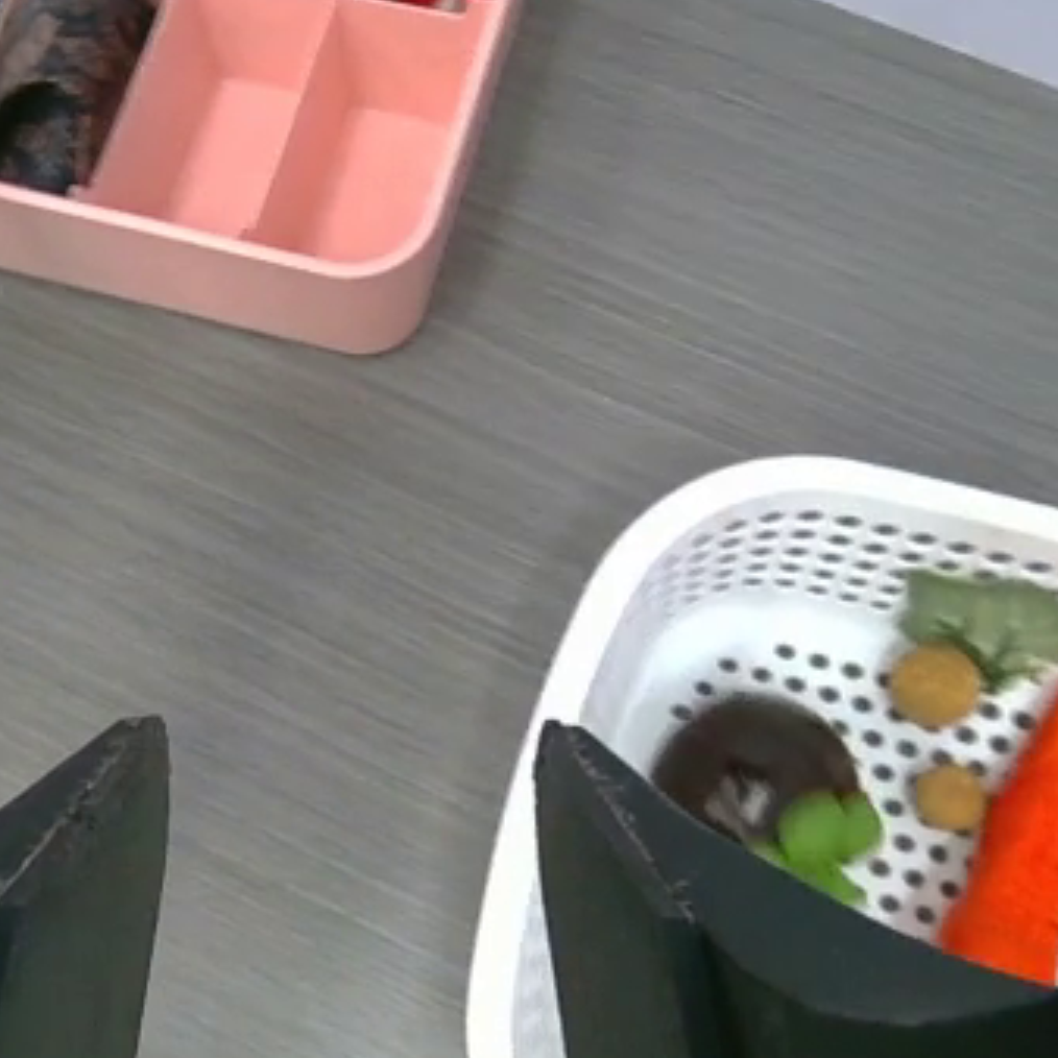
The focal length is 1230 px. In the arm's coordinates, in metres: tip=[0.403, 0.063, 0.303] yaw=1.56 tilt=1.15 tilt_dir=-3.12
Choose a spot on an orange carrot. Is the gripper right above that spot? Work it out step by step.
Orange carrot: pixel (1009, 918)
Where the gripper would land: (423, 883)
Error right in the image ≈ 0.179 m
Error up in the image ≈ -0.012 m
Image right, in the arm's axes = (cos(yaw), sin(yaw)) = (cos(1.56), sin(1.56)) = (0.011, 1.000)
Image up, in the arm's axes = (-sin(yaw), cos(yaw)) = (-1.000, 0.011)
Move = error right * image right + error up * image up = 0.179 * (0.011, 1.000) + (-0.012) * (-1.000, 0.011) = (0.014, 0.179) m
Goal = tip + move = (0.403, 0.063) + (0.014, 0.179) = (0.417, 0.242) m
Length of the move = sqrt(0.014^2 + 0.179^2) = 0.180 m
Lined up (within 0.02 m)? 0.180 >= 0.02, so no
